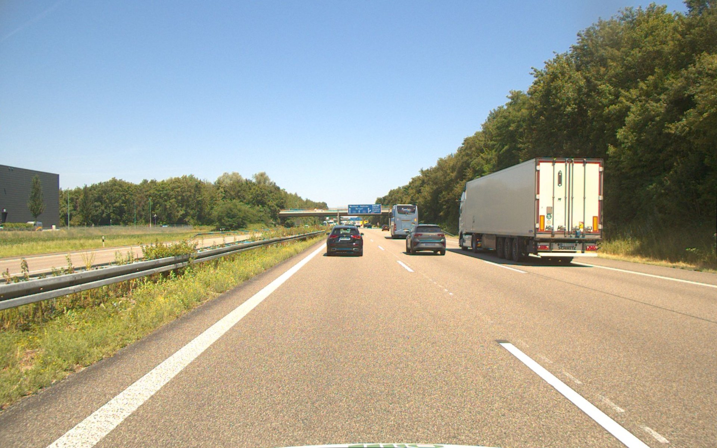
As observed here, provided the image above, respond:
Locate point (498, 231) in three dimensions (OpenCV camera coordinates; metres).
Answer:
(6.38, 0.51, 28.61)

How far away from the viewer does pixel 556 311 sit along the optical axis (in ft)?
35.3

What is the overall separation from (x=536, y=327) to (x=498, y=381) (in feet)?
11.4

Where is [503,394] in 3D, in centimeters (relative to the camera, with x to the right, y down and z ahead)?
(128, 153, 556)

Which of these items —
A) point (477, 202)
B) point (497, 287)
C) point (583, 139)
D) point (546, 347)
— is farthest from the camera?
point (583, 139)

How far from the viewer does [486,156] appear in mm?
76928

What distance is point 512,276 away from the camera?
59.4 ft

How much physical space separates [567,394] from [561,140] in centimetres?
4538

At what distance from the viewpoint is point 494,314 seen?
10.4 m

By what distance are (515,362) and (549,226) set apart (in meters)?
16.2

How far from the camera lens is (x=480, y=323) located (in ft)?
31.4

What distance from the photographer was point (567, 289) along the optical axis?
573 inches

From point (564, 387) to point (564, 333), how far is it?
9.82 ft

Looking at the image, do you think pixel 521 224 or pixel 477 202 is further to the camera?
pixel 477 202

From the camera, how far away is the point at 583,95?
4544 cm

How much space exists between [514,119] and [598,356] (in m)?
60.8

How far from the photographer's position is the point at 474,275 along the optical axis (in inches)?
729

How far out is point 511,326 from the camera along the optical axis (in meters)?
9.29

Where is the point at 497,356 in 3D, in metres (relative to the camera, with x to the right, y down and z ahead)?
(1.57, 1.53, 7.09)

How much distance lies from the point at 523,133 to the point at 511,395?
61.4 m

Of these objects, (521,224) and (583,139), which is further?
(583,139)

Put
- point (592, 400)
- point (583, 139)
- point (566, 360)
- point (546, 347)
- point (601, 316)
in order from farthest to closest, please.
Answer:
point (583, 139)
point (601, 316)
point (546, 347)
point (566, 360)
point (592, 400)

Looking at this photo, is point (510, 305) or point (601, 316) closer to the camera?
point (601, 316)
